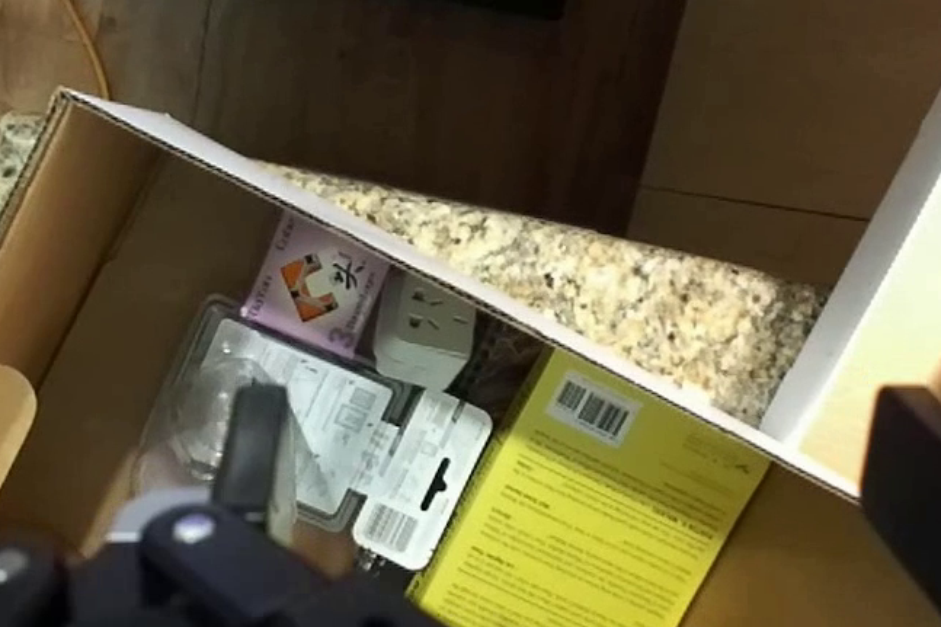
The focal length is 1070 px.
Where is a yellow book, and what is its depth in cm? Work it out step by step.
Location: (615, 483)
Edge pixels: (481, 470), (694, 591)
Size in pixels = sqrt((694 - 481)**2 + (591 - 470)**2) = 245 px
True size ~ 14.2 cm
Depth = focal length * true size / size in pixels = 1070 * 14.2 / 245 = 62.0 cm
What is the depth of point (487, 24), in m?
1.432
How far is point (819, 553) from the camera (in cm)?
51.9
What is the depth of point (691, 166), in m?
1.188
